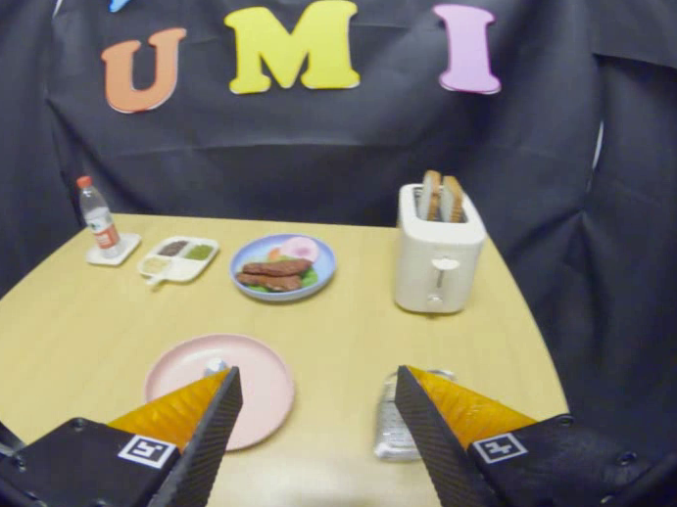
How far does the camera sit from the white toaster at (438, 255)? Answer in a sentence.
From where the picture was taken, the white toaster at (438, 255) is about 43.5 cm away.
In this picture, how far from the camera is the bottle at (98, 217)? Answer in a sentence.
Measured from the camera, the bottle at (98, 217) is 54.8 cm away.
I'd like the distance from the camera to the pink plate at (259, 378). Answer in a sentence.
The pink plate at (259, 378) appears at a camera distance of 38.2 cm.
distance camera the point at (323, 345)
Answer in a sentence.
The estimated depth of the point at (323, 345) from the camera is 45.0 cm.
Check whether the distance from the camera to the white divided dish at (178, 258) exceeds 30 cm.
yep
